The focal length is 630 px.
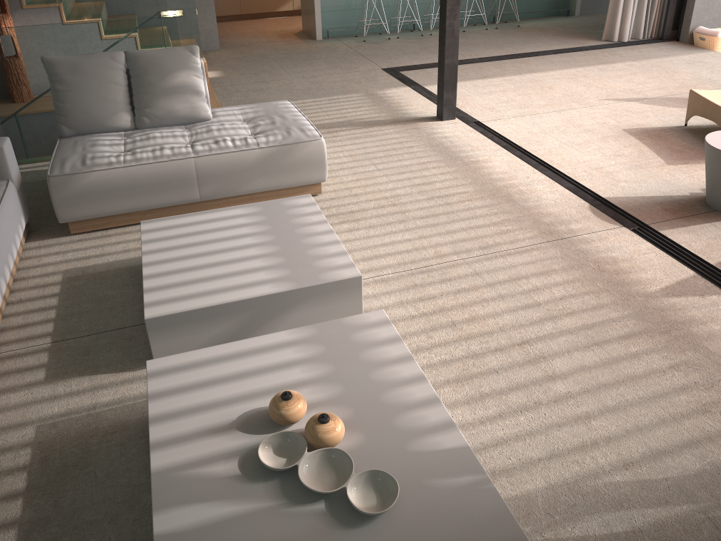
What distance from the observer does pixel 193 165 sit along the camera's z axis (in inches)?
142

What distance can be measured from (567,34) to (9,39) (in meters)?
6.63

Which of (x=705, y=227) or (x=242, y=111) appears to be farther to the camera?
(x=242, y=111)

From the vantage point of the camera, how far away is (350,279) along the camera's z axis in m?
2.71

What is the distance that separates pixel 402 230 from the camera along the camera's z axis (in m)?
3.58

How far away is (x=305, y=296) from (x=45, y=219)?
2.08 meters

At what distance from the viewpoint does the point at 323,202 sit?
155 inches

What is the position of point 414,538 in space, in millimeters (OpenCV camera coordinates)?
(136, 674, 1656)

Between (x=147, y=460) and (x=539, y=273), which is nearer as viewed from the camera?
(x=147, y=460)

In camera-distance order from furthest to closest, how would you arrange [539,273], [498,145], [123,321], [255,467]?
1. [498,145]
2. [539,273]
3. [123,321]
4. [255,467]

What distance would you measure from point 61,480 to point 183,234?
4.19ft

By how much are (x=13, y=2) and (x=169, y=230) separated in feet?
13.9

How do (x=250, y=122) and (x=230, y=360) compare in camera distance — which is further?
(x=250, y=122)

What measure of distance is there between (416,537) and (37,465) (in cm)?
136

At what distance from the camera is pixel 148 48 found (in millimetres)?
4476

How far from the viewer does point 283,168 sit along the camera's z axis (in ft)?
12.4

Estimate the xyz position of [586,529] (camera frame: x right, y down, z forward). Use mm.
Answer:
(674, 767, 1950)

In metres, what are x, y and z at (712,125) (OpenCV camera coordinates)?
(2.82, -1.16, 4.98)

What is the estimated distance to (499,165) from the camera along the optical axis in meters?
4.35

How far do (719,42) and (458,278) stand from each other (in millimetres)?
6090

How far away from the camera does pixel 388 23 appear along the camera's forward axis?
28.1ft

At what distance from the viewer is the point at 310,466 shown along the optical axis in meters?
1.84

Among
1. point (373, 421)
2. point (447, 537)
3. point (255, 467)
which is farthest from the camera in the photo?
point (373, 421)
